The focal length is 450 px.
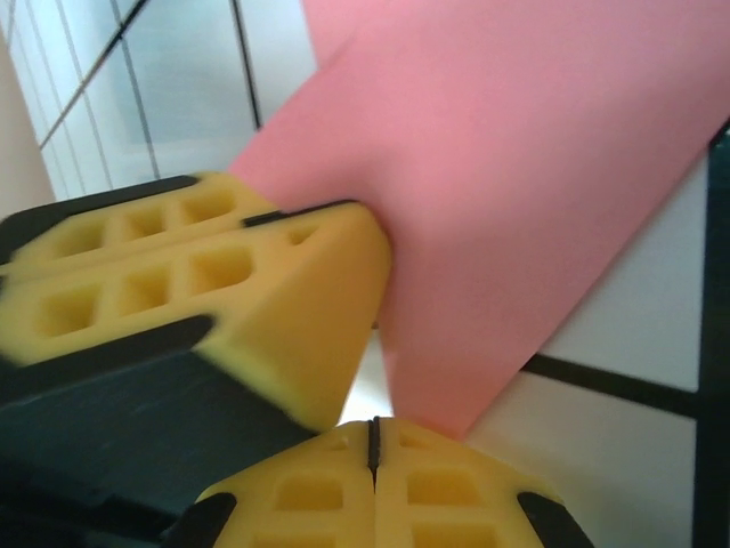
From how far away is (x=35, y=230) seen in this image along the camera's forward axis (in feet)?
0.283

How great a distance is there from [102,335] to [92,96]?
24.2 centimetres

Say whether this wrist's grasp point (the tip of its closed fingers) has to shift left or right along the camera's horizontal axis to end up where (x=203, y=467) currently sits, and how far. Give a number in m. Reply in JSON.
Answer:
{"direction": "left", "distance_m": 0.029}

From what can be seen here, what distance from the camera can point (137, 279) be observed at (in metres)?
0.074

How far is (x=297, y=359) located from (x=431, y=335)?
2.9cm

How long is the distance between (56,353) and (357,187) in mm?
55

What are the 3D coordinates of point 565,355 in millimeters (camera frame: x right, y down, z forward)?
(30, 12, 67)

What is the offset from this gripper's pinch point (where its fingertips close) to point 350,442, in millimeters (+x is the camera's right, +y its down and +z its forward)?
(-5, -6, -14)

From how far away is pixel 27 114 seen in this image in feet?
1.644

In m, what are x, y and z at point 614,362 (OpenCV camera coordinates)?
(0.034, 0.012, 0.062)

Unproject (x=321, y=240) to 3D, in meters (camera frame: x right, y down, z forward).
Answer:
(-0.007, -0.006, 0.075)

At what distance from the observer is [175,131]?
16.5 cm

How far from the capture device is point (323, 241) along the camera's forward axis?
0.075 metres

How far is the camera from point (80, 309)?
0.237 ft

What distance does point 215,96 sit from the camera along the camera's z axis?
0.133 meters

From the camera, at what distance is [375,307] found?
0.087m

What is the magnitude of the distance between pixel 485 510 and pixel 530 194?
0.143ft

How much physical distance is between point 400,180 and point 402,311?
0.026 meters

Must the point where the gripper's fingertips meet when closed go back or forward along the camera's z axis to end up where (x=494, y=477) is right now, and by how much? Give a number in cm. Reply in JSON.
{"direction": "back", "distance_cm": 2.6}

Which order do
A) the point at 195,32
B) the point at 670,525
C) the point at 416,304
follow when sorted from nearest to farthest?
1. the point at 670,525
2. the point at 416,304
3. the point at 195,32

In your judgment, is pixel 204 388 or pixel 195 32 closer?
pixel 204 388

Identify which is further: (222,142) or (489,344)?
(222,142)

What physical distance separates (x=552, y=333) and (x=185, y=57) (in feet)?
0.450

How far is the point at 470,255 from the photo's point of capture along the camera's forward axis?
0.246 ft

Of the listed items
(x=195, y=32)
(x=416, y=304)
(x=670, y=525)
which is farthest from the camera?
(x=195, y=32)

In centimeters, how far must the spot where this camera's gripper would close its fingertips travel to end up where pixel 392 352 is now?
1.9

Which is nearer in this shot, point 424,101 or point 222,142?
point 424,101
